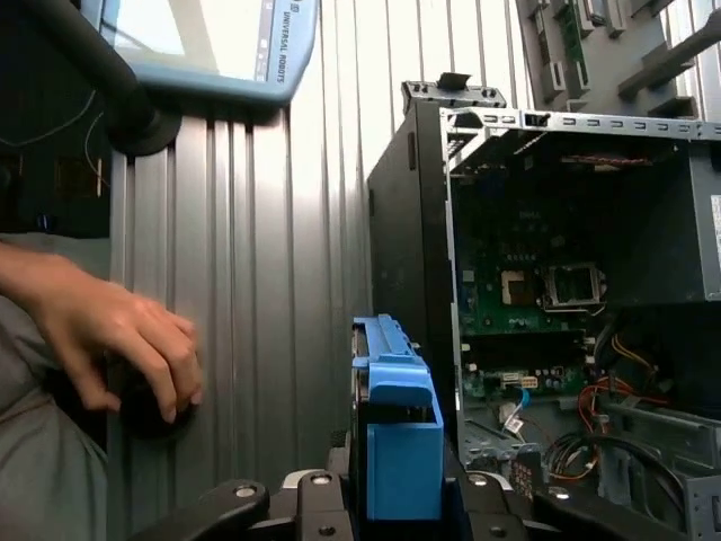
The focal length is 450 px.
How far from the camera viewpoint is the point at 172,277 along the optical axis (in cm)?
45.0

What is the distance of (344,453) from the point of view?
137 mm

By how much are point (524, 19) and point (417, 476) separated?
606 mm

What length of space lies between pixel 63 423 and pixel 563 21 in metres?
0.878

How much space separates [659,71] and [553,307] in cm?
30.5

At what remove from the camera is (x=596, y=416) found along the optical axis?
0.475 m

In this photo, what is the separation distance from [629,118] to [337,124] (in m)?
0.284

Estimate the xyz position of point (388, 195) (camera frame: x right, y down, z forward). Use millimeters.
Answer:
(25, -74, 409)

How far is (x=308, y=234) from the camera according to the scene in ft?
1.574

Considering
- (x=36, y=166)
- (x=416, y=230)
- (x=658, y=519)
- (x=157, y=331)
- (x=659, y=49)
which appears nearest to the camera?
(x=416, y=230)

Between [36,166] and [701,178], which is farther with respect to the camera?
[36,166]

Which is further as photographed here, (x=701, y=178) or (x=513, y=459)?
(x=701, y=178)

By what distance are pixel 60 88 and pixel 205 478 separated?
4.200ft

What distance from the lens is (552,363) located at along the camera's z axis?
0.495 metres

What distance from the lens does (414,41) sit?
0.527 m

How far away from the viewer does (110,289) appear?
0.409 meters

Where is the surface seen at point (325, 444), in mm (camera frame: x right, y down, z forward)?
(-37, 174, 460)

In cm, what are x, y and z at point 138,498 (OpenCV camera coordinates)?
(-21.2, 21.2, 42.1)

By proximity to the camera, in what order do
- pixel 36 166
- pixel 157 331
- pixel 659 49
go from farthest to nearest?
pixel 36 166, pixel 659 49, pixel 157 331

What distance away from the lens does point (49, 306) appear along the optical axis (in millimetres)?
382

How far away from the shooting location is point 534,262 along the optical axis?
0.506m

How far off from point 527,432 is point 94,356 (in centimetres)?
44.5

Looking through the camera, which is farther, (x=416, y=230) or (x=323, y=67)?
(x=323, y=67)
